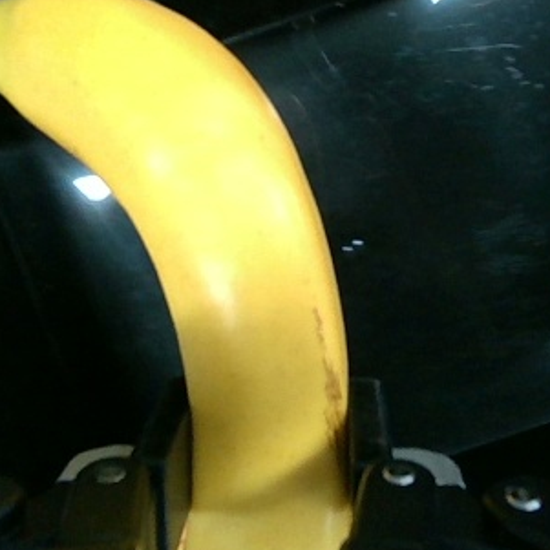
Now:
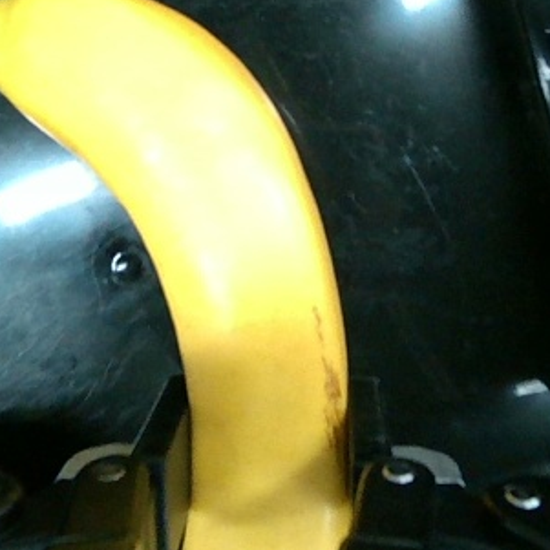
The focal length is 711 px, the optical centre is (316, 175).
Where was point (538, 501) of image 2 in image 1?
on the gripper
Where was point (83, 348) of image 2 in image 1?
hidden
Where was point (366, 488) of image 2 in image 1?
on the gripper
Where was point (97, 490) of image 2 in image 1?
on the gripper
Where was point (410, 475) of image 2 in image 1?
on the gripper
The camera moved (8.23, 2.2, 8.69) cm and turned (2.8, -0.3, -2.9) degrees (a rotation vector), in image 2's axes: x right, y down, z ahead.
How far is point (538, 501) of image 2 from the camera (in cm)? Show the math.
Match in image 1: it moves with the camera, so can't triangulate
Depth by eye ≈ 10.8 cm
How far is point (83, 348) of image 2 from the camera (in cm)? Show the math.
Match in image 1: hidden, so can't triangulate
Depth by eye ≈ 24.3 cm
